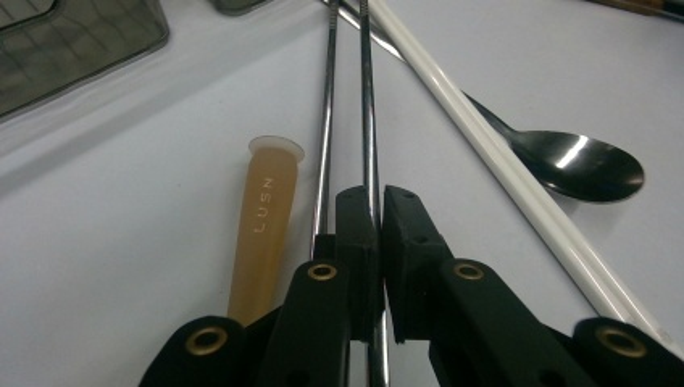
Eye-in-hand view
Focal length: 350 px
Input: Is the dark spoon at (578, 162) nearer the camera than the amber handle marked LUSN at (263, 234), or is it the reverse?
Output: amber handle marked LUSN
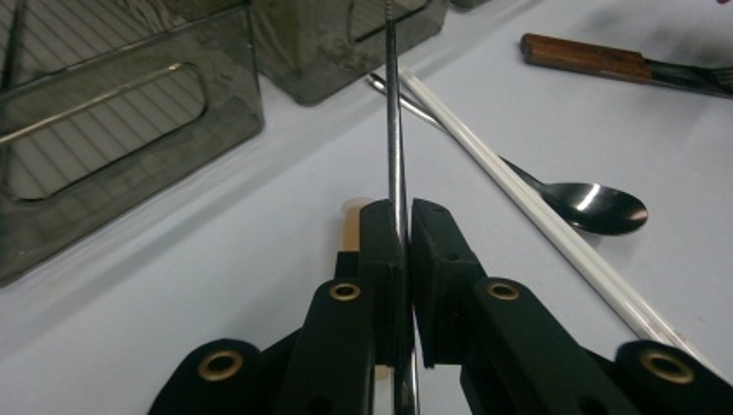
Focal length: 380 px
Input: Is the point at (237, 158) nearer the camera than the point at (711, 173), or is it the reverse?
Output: point at (237, 158)
